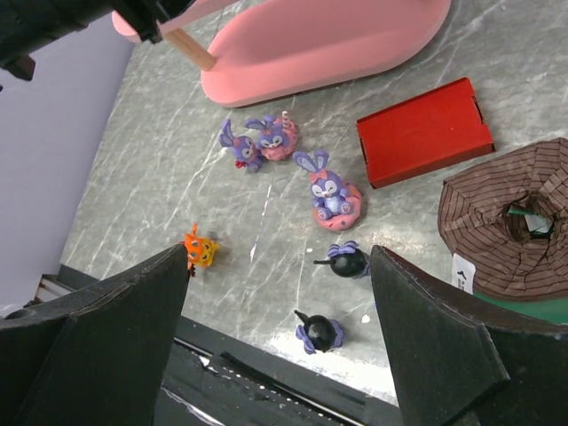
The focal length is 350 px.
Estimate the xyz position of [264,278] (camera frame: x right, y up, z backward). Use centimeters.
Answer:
(-3.4, -8.8, -45.9)

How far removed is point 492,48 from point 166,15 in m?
0.343

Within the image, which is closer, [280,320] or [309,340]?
[309,340]

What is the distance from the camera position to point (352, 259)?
1.151 ft

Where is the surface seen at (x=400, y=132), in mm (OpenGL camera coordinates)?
(122, 87, -387)

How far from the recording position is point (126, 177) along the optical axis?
27.15 inches

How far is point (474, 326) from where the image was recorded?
0.214ft

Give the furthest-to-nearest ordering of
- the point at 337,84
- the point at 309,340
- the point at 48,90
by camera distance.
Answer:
the point at 48,90
the point at 337,84
the point at 309,340

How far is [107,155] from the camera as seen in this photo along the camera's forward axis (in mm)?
750

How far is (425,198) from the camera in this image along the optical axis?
38.0 cm

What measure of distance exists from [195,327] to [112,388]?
0.442 meters

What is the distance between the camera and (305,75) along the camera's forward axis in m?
0.481

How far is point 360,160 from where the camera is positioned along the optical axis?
43.3cm

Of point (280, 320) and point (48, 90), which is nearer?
point (280, 320)

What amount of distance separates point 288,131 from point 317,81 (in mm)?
79

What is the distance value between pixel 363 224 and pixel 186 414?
34.4cm

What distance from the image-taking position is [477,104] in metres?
0.352

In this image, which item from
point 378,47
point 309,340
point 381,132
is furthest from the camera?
point 378,47

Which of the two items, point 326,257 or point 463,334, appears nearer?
point 463,334

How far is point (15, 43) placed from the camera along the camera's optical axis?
0.819 feet

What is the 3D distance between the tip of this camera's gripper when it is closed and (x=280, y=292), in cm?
30.4

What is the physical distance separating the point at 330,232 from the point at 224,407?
25.9 centimetres

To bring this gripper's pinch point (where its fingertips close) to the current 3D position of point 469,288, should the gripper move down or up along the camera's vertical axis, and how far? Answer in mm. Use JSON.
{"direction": "down", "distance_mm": 35}

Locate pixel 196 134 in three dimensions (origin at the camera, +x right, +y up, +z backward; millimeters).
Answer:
(-165, 135, -611)

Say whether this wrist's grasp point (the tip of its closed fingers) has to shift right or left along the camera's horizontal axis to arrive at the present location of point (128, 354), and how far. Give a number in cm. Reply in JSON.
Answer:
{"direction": "left", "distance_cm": 3.9}

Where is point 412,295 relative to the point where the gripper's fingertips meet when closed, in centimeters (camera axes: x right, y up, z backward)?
(3.9, -0.5, 5.3)

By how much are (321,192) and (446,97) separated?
16.8cm
